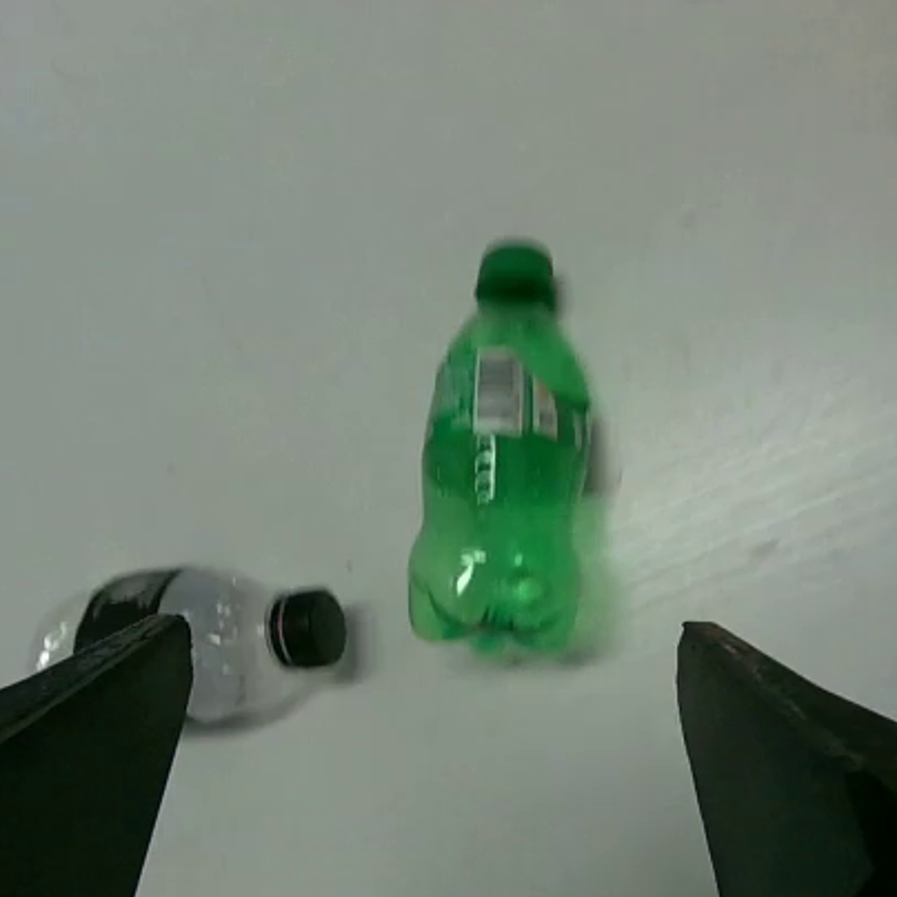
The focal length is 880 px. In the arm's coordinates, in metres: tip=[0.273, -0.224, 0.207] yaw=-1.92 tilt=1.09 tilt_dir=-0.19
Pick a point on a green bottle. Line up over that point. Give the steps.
Green bottle: at (494, 567)
Going straight down, the gripper lands at: (598, 672)
Gap right in the image ≈ -0.025 m
Gap up in the image ≈ 0.033 m
Image right, in the arm's axes = (cos(yaw), sin(yaw)) = (cos(-1.92), sin(-1.92)) = (-0.342, -0.940)
Image up, in the arm's axes = (-sin(yaw), cos(yaw)) = (0.940, -0.342)
Move = gap right · image right + gap up · image up = -0.025 · (-0.342, -0.940) + 0.033 · (0.940, -0.342) = (0.040, 0.012) m
Goal = tip + move = (0.273, -0.224) + (0.040, 0.012) = (0.313, -0.212) m
Length of the move = √(0.040² + 0.012²) = 0.042 m
Already lined up (within 0.02 m)? 0.042 ≥ 0.02, so no
